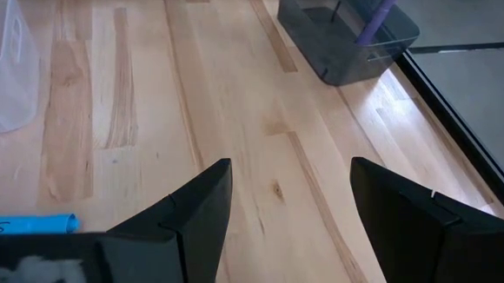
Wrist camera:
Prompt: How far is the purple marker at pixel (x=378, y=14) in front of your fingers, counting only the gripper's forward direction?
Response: About 30.3 cm

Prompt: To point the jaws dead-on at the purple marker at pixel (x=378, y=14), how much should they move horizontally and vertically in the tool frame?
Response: Right 12.9 cm; up 6.2 cm

